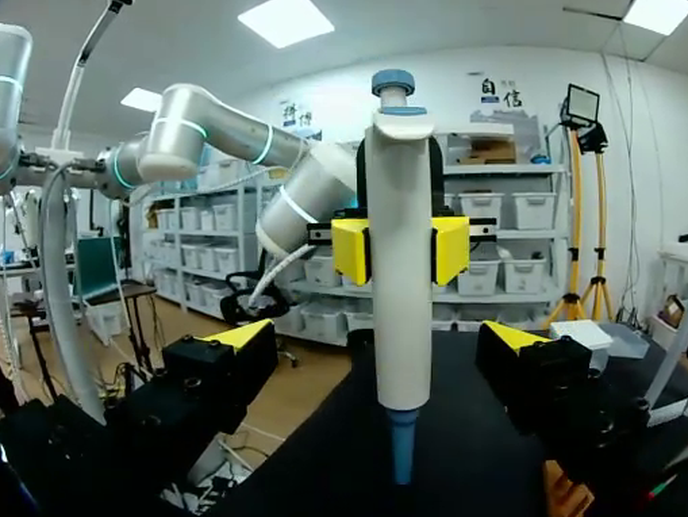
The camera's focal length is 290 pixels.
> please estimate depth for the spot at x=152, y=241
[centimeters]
341.1
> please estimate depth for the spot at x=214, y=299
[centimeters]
273.0
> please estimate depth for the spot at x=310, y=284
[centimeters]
218.6
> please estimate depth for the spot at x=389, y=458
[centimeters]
29.0
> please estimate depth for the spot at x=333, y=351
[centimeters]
222.4
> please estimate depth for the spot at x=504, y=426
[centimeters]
30.2
